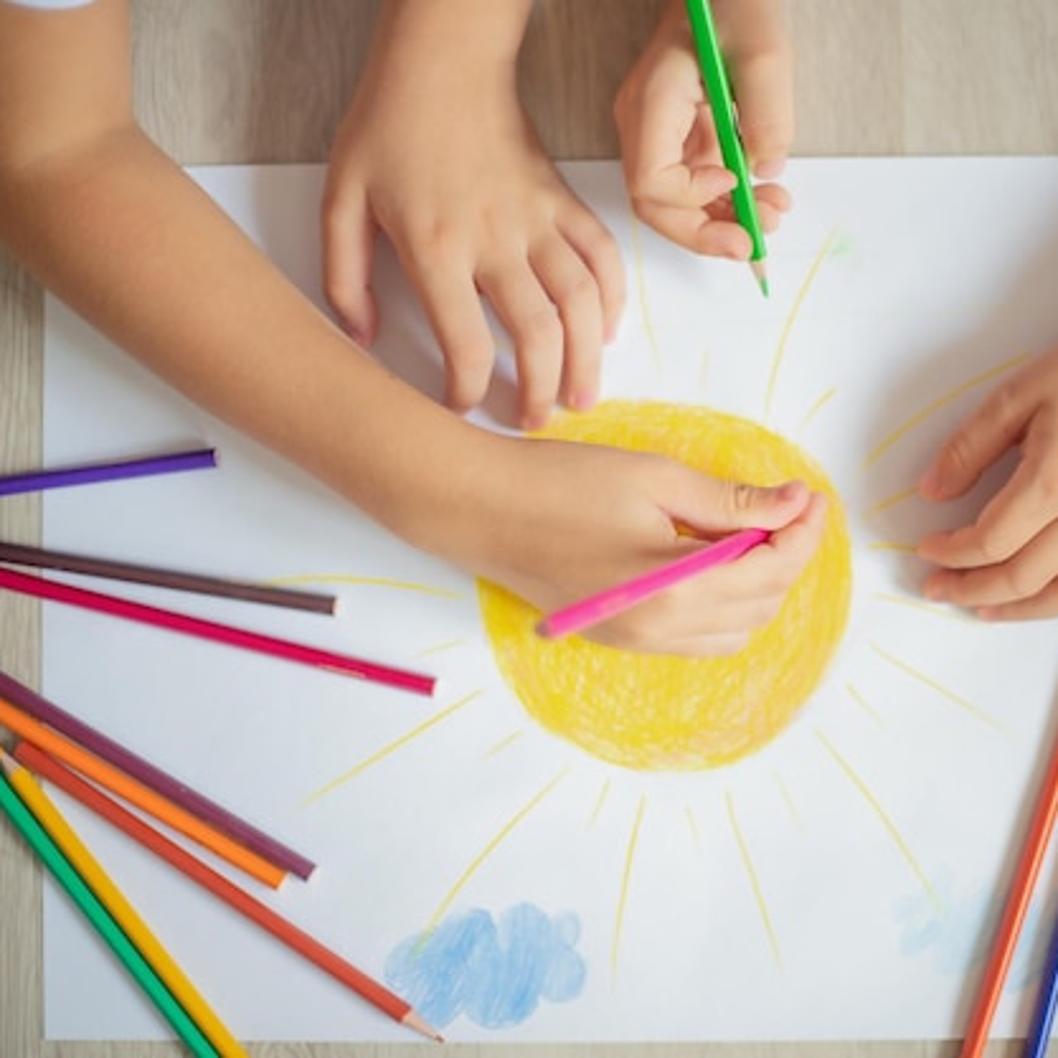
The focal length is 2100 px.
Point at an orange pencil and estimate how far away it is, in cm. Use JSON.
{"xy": [224, 889], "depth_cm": 71.6}
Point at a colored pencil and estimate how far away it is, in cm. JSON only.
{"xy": [196, 625], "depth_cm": 72.2}
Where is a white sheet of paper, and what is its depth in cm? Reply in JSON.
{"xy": [572, 828], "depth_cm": 71.7}
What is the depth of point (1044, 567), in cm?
70.0
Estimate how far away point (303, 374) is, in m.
0.69
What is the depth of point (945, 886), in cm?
71.3
